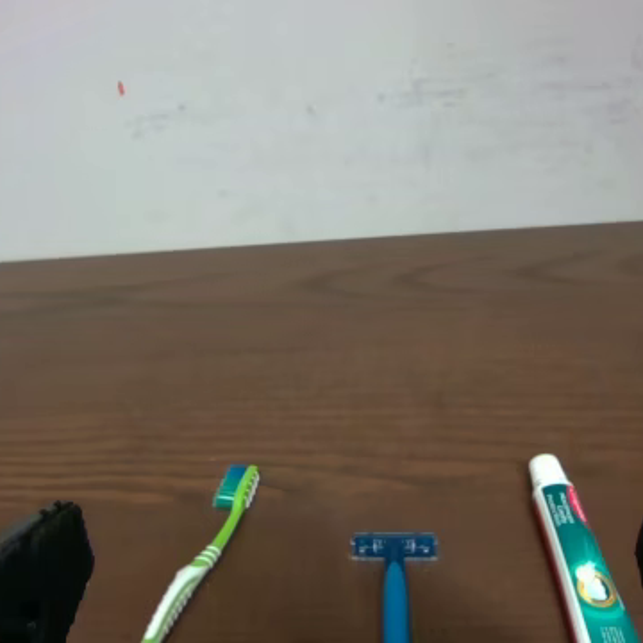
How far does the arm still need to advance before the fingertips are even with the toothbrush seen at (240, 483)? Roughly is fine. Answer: about 18 cm
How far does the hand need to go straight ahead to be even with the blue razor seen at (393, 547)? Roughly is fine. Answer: about 13 cm
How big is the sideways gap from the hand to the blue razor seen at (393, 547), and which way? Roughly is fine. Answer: right: 2 cm
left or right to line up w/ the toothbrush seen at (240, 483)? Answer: left
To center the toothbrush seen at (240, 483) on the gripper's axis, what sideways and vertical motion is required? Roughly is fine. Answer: left: 6 cm / down: 15 cm
